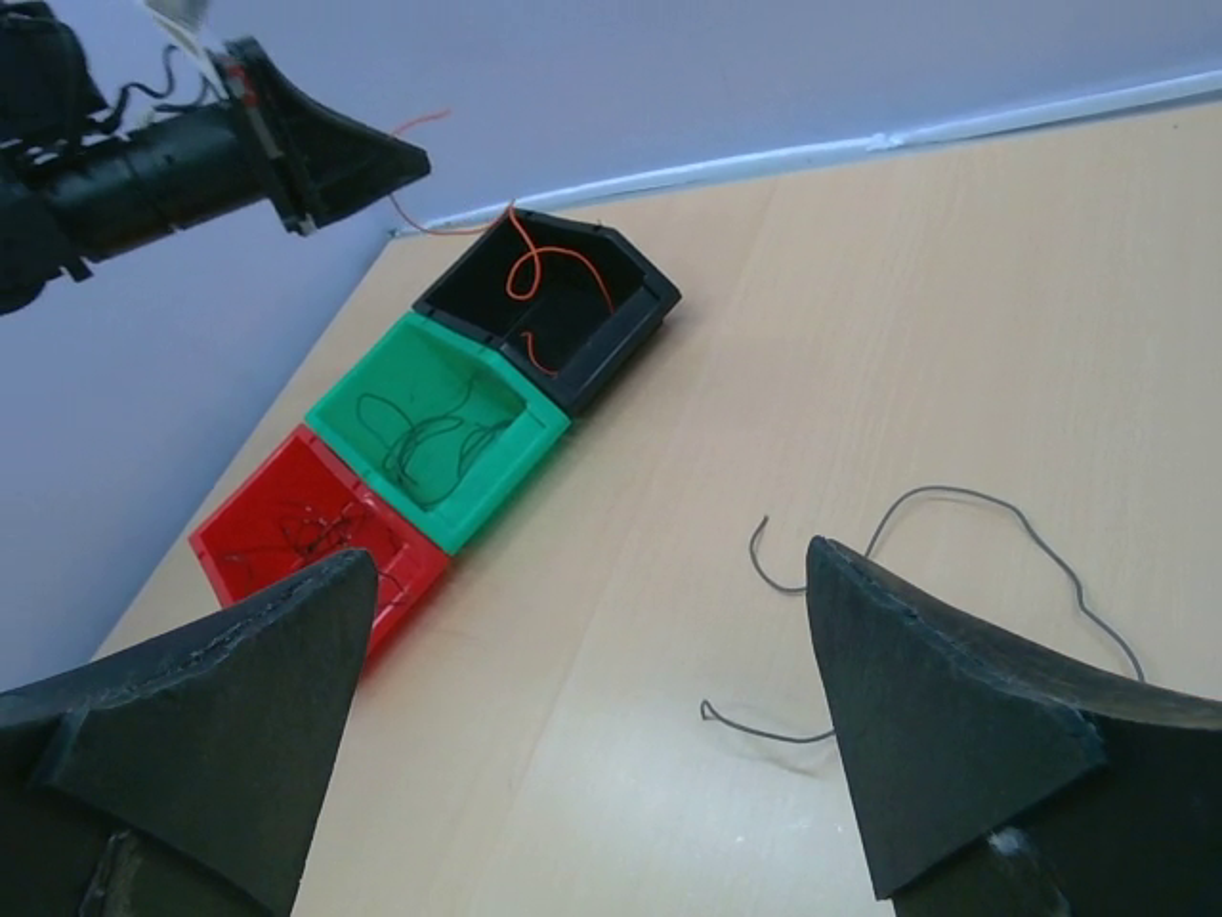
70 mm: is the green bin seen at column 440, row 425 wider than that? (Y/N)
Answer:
Y
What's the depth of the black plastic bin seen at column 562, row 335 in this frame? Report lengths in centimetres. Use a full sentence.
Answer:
From the lens, the black plastic bin seen at column 562, row 335 is about 61.0 cm away.
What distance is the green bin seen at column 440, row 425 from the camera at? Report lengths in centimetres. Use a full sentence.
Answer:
The distance from the camera to the green bin seen at column 440, row 425 is 61.6 cm.
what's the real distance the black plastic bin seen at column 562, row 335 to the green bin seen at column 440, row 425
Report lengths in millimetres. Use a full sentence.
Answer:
A string stretched from the black plastic bin seen at column 562, row 335 to the green bin seen at column 440, row 425 would measure 124 mm.
